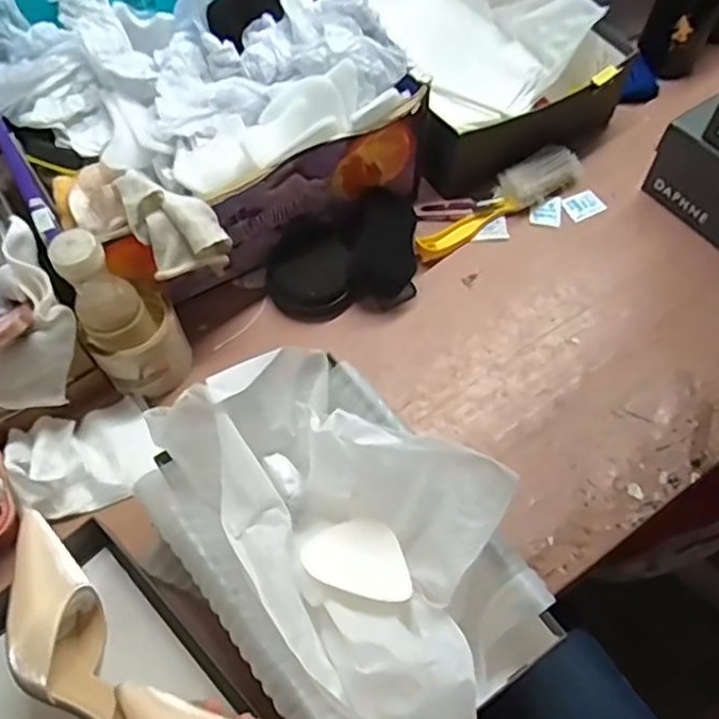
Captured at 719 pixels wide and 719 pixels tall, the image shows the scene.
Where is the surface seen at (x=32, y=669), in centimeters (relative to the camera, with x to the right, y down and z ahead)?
(-23.9, 22.7, 45.6)

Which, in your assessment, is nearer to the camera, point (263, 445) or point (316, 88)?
point (263, 445)

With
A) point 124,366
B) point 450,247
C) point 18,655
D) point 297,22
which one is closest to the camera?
point 18,655

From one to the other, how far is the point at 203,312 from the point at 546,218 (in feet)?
1.324

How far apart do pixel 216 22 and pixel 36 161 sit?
0.232 metres

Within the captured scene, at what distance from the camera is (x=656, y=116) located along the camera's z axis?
0.821 metres

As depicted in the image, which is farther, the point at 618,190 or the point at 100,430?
the point at 618,190

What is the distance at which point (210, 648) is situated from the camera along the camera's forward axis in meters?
0.536

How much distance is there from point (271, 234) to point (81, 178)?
0.192 meters

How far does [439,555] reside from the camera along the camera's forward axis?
471 mm

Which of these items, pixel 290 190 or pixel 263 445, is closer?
pixel 263 445

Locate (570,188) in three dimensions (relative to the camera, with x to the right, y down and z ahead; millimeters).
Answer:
(248, -201, 786)

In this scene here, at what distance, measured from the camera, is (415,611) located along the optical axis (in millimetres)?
476

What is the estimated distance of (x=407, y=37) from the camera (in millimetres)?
875

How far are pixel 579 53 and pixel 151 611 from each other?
0.783 metres

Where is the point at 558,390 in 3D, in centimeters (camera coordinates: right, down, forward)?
(19.8, 3.1, 65.2)

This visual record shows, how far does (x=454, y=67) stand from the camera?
87.1cm

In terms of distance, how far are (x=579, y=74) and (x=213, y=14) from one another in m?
0.438

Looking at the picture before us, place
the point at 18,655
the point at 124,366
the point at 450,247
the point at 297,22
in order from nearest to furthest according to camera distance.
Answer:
1. the point at 18,655
2. the point at 124,366
3. the point at 297,22
4. the point at 450,247

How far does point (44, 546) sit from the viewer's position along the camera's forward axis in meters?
0.515

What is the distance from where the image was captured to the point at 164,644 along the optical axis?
53.3 centimetres

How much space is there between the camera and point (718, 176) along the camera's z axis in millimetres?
697

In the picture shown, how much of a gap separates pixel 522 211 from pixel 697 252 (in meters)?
0.192
